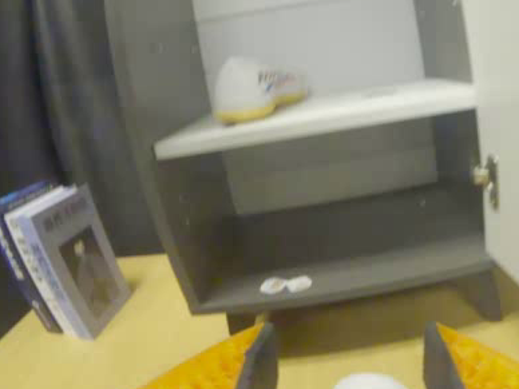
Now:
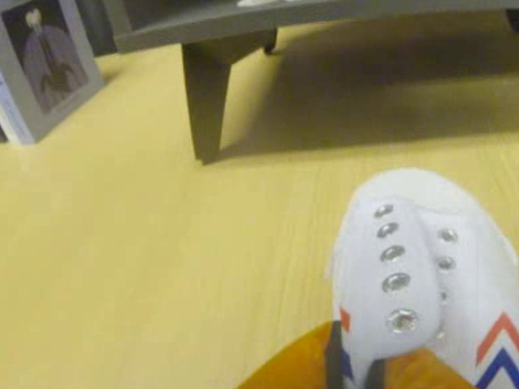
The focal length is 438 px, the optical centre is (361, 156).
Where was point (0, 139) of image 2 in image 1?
[56, 332]
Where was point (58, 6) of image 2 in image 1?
[93, 236]
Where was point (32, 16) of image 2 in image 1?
[78, 247]
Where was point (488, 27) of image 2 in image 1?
hidden
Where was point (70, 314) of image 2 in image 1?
out of view
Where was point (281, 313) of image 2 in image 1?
out of view
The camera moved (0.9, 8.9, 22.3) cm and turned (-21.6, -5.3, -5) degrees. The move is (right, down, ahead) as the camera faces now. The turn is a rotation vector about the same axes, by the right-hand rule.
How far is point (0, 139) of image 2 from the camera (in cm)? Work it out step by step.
Match in image 1: (56, 332)
Lens distortion: too large to triangulate
Depth by eye: about 43.4 cm
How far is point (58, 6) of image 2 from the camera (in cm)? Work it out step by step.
Match in image 1: (93, 236)
Lens distortion: too large to triangulate
Depth by eye: about 43.7 cm
